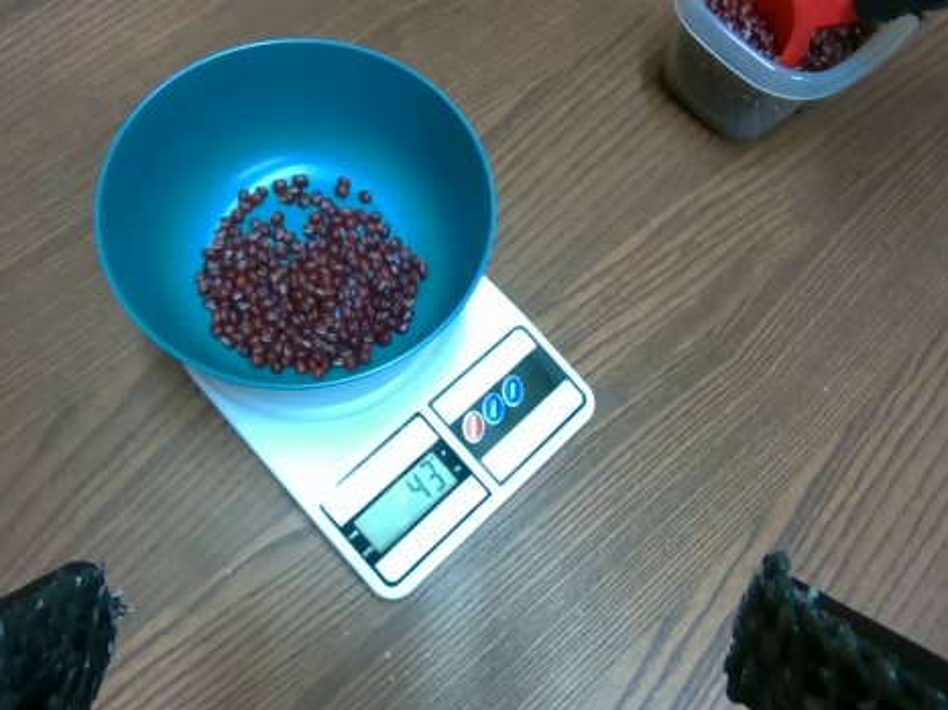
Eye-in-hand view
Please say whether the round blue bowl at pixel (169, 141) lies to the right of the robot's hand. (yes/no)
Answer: no
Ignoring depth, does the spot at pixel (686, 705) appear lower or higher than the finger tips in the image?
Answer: lower
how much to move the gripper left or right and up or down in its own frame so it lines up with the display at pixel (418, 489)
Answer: left 0.9 cm, down 12.5 cm
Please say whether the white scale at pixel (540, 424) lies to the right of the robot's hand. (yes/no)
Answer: yes
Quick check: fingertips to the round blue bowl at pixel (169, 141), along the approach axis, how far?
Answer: 24.6 cm
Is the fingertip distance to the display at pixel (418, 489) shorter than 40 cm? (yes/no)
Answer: yes
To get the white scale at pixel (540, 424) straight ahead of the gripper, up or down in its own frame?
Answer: down
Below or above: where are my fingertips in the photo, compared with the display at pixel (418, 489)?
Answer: below
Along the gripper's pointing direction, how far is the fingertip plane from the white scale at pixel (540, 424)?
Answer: 22.7 cm
